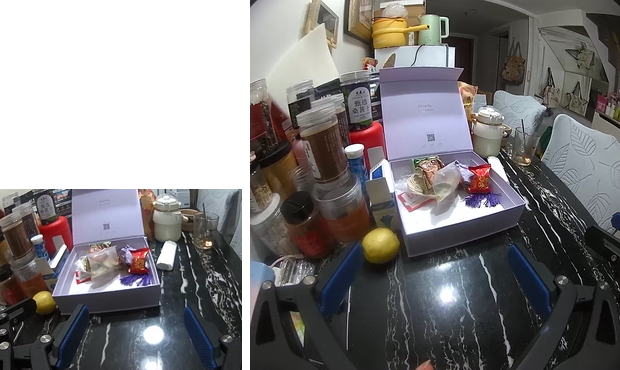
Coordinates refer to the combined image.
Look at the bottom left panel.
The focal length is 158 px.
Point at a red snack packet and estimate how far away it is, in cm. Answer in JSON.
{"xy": [139, 261], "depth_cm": 39.1}
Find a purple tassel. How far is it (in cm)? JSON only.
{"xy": [137, 280], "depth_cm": 39.1}
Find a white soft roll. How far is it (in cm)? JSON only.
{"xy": [167, 256], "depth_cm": 44.1}
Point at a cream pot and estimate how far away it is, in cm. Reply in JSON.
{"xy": [167, 218], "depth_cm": 48.1}
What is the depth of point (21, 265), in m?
0.301
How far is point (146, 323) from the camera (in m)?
0.289
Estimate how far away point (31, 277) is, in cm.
31.5
